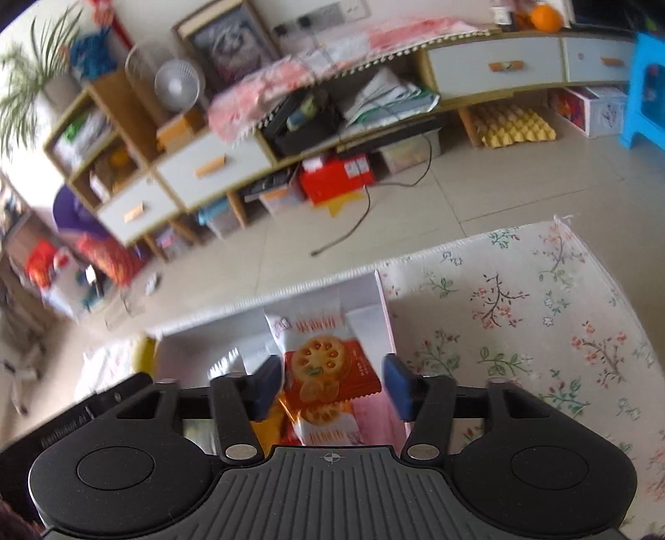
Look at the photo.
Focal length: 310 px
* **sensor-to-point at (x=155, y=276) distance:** 116.6 cm
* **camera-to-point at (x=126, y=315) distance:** 111.7 cm
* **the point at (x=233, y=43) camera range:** 75.5 cm
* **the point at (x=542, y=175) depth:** 69.8 cm
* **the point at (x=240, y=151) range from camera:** 83.9 cm
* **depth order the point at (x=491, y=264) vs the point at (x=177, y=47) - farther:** the point at (x=177, y=47)
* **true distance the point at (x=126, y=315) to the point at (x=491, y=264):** 135.0 cm
